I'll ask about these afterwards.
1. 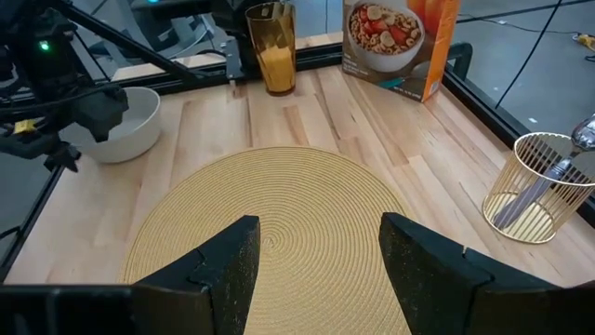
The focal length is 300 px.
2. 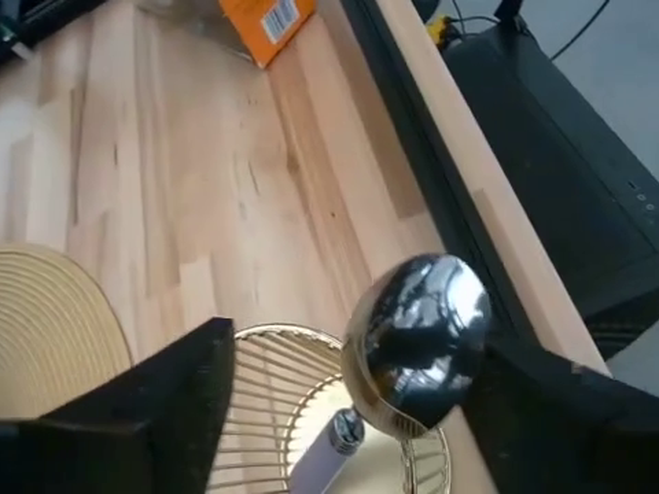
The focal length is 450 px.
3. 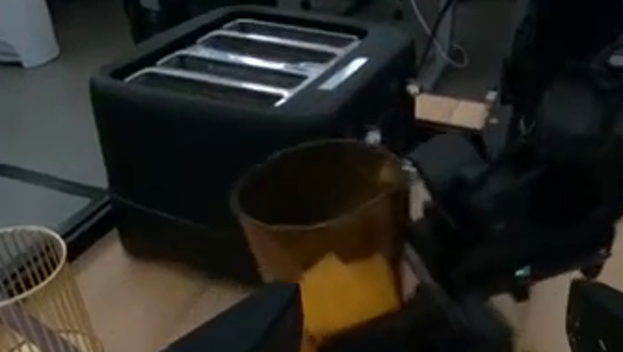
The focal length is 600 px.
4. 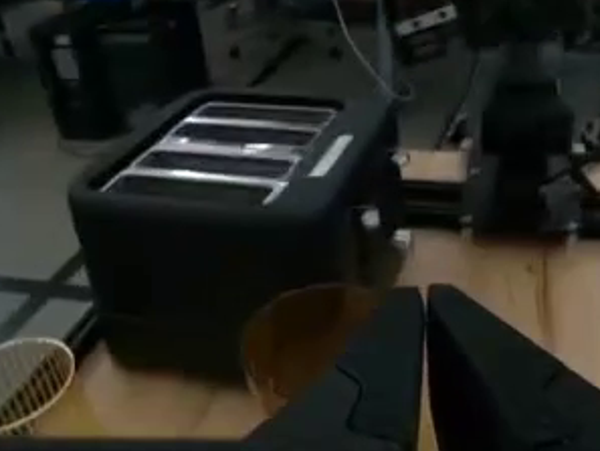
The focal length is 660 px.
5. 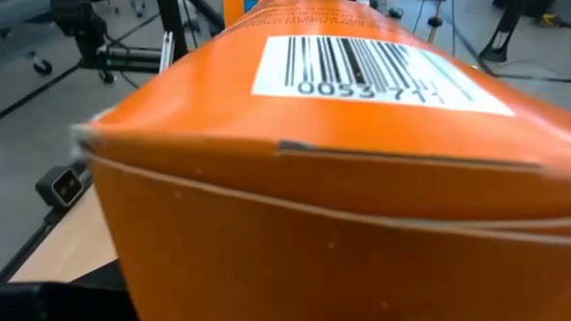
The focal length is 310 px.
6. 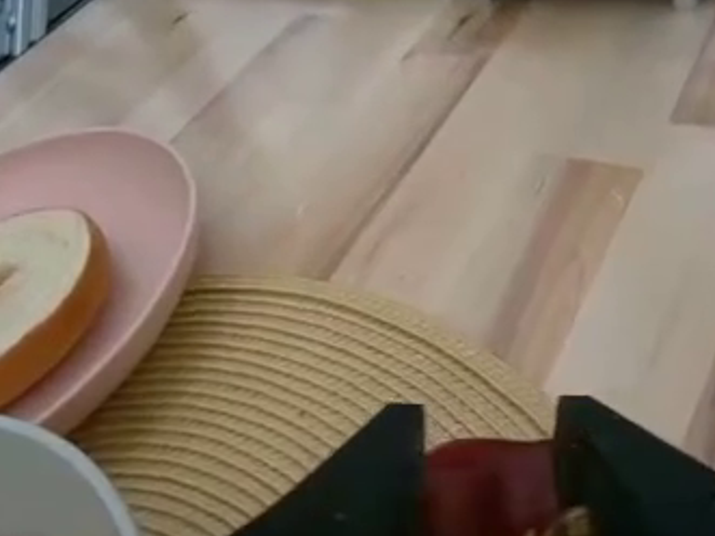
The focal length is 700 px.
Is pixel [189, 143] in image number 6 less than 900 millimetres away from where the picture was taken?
Yep.
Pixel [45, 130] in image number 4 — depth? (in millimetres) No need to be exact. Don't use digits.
Three thousand one hundred thirty-seven millimetres.
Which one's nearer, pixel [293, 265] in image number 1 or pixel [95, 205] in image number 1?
Pixel [293, 265] in image number 1.
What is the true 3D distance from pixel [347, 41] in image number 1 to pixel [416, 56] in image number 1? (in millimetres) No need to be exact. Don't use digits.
One hundred fifty-two millimetres.
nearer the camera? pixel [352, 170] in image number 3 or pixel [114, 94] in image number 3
Pixel [352, 170] in image number 3.
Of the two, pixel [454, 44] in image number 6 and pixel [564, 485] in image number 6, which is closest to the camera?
Pixel [564, 485] in image number 6.
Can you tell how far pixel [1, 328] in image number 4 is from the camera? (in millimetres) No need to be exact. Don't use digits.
One thousand nine hundred forty-seven millimetres.
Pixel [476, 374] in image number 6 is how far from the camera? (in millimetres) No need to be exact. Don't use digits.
Two hundred twenty-two millimetres.
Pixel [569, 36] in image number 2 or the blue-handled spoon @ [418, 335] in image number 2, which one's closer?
The blue-handled spoon @ [418, 335] in image number 2.
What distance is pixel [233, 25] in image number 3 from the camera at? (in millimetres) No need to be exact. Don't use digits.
Six hundred twenty-three millimetres.
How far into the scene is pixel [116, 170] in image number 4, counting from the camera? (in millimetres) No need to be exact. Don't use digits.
Five hundred thirty-nine millimetres.
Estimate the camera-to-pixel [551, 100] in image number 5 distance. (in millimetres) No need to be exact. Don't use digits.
Two thousand four hundred ninety millimetres.
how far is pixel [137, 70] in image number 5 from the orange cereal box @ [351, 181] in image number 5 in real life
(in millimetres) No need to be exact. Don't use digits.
Nine hundred six millimetres.
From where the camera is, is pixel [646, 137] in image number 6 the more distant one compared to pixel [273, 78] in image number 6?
Nope.
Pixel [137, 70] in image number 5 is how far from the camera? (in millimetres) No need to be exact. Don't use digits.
Eight hundred twenty millimetres.
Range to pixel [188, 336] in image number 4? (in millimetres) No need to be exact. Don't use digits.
Five hundred nineteen millimetres.
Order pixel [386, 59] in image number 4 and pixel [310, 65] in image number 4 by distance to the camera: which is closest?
Pixel [386, 59] in image number 4.
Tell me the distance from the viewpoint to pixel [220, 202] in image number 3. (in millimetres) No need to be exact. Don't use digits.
Four hundred seventy-eight millimetres.
